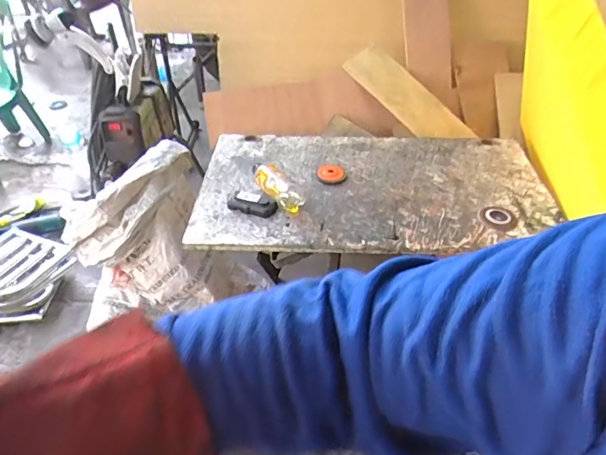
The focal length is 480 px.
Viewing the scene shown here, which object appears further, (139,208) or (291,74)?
(291,74)

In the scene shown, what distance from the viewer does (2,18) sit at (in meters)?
2.018

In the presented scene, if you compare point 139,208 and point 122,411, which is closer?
point 122,411

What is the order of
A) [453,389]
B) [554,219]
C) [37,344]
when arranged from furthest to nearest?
[37,344]
[554,219]
[453,389]

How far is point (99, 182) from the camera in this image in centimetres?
152.9

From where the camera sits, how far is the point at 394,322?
0.911ft

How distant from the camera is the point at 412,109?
139.0 cm

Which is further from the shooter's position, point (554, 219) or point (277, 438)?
point (554, 219)

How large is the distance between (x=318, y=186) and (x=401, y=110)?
43.4cm

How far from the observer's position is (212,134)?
1.507 meters

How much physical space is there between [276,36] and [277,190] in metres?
0.713

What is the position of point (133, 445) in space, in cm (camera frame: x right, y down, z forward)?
(-8.8, 11.3, 24.8)

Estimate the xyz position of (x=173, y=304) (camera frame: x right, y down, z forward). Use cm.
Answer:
(-33.7, 20.0, 124.4)

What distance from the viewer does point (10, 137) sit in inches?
88.50

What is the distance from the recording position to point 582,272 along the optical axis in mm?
221

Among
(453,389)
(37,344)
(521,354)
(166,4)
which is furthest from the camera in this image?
(166,4)

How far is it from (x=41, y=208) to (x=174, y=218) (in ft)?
2.777

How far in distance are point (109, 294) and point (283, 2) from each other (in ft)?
3.173

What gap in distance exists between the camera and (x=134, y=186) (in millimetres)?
1166

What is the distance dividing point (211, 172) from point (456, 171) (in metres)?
0.602

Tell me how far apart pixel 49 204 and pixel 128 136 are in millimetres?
641

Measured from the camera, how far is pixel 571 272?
22.6cm

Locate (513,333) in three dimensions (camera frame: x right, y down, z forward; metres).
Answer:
(0.101, 0.051, 0.229)
